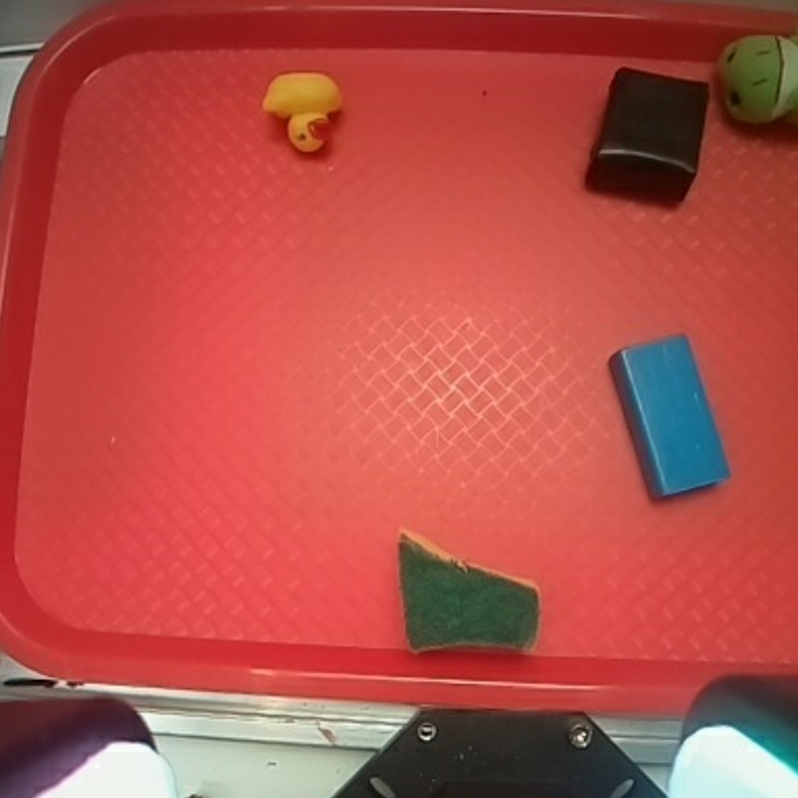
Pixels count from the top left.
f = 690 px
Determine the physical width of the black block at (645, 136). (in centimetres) about 4.3 cm
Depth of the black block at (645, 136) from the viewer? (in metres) about 0.287 m
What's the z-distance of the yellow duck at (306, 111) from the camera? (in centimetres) about 29.7 cm
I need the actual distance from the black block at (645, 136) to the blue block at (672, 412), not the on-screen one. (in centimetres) about 12.0 cm
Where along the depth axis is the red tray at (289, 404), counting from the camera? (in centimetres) about 30.1 cm
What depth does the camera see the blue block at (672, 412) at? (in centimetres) about 28.4 cm
